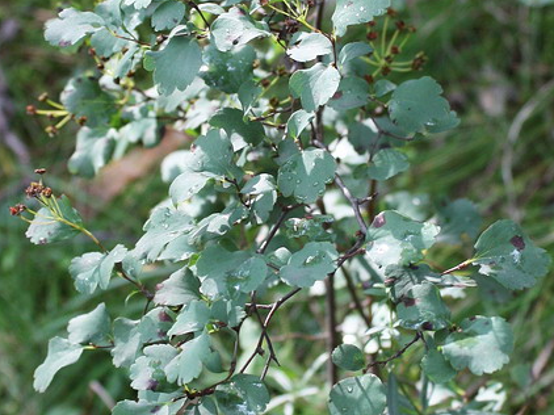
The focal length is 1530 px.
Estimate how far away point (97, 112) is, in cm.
63.6
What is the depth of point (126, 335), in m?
0.586
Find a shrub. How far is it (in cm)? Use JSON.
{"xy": [314, 216], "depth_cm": 59.2}
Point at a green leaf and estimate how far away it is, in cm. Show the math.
Pixel: (511, 256)
Edges: (481, 235), (541, 277)
Size in pixels = sqrt((541 - 481)**2 + (277 - 235)**2) = 73 px
Real size ~ 2.8 cm
Distance = focal length * real size / size in pixels = 1530 * 2.8 / 73 = 58.7 cm
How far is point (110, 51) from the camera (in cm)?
58.7
